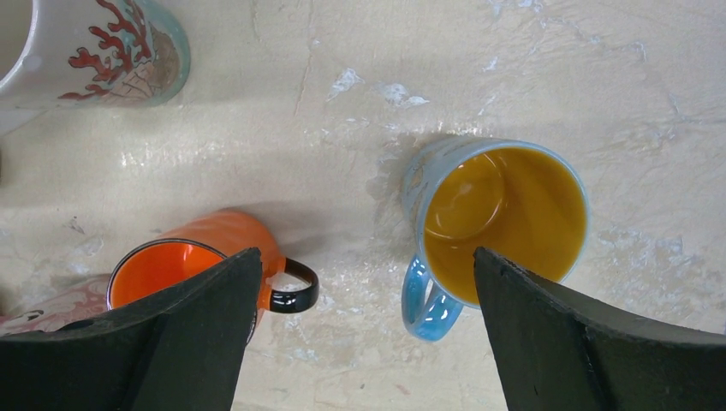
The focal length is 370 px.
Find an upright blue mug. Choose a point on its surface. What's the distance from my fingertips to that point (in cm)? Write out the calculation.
Where the fingertips would meet: pixel (365, 276), depth: about 14.8 cm
Upright blue mug: pixel (501, 218), depth: about 28.1 cm
Forward = object depth - fingertip depth = 28.1 - 14.8 = 13.3 cm
Right of the fingertips: about 10.1 cm
Down from the fingertips: about -2.0 cm
Total distance = sqrt(forward^2 + right^2 + down^2) = sqrt(13.3^2 + 10.1^2 + (-2.0)^2) = 16.8 cm
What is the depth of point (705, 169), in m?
0.290
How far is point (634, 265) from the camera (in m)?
0.307
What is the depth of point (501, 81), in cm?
27.5
